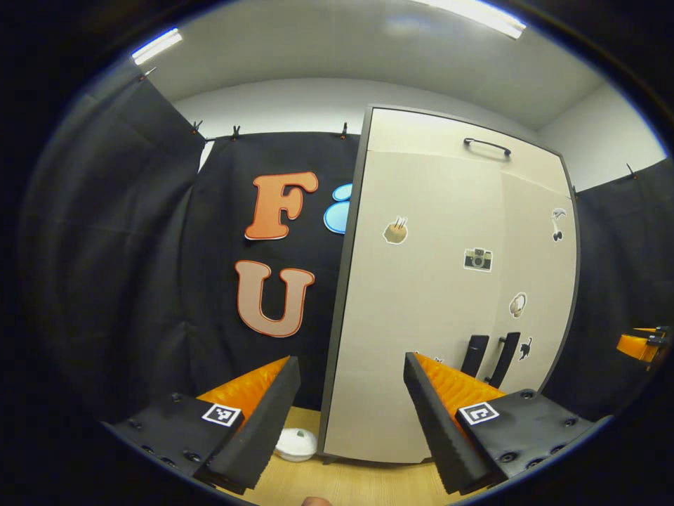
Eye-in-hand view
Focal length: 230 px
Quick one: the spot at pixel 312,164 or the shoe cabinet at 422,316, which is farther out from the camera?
The spot at pixel 312,164
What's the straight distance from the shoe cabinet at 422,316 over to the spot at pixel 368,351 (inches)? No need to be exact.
5 in
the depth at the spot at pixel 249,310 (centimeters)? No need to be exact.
84 cm
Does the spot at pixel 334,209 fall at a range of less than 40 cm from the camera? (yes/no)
No
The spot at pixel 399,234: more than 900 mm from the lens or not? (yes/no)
No
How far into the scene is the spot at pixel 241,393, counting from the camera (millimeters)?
85 mm
